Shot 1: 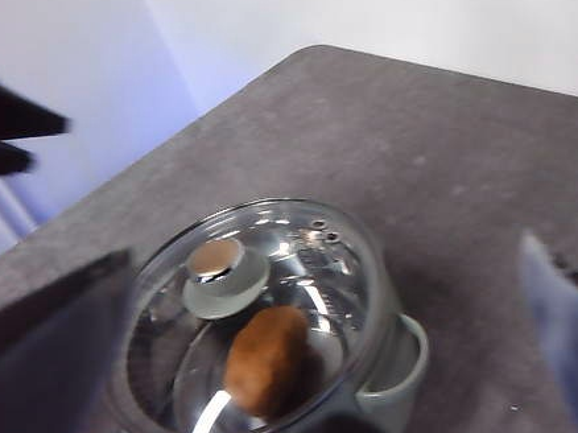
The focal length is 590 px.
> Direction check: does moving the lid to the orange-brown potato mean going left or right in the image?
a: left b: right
b: right
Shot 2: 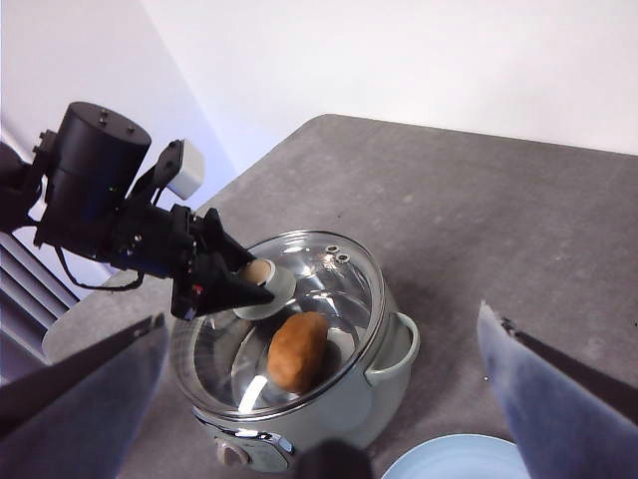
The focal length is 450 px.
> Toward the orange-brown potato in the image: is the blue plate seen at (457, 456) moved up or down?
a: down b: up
b: up
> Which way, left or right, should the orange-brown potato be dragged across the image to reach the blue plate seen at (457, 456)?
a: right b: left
a: right
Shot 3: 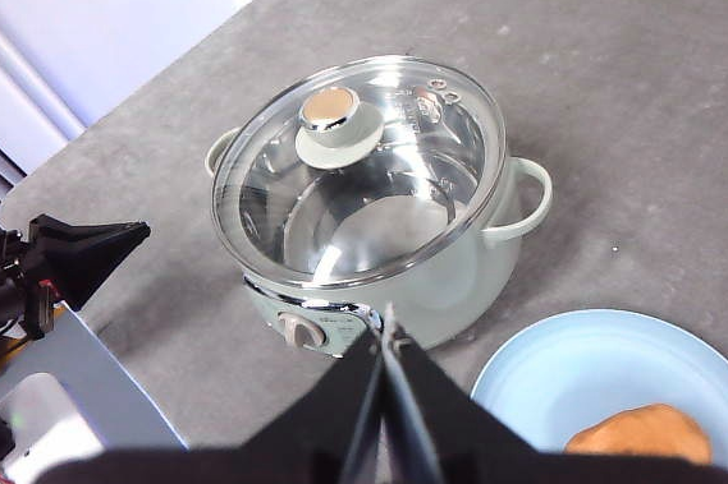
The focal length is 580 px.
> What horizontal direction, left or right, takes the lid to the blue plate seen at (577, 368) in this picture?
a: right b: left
a: right
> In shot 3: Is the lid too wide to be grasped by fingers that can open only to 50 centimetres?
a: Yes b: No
b: No
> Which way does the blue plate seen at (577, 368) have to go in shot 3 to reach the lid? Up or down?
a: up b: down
a: up
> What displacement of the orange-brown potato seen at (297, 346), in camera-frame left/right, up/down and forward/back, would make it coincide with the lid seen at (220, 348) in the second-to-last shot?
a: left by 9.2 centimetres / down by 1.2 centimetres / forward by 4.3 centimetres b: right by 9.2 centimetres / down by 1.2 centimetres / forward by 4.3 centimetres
a: left by 9.2 centimetres / down by 1.2 centimetres / forward by 4.3 centimetres
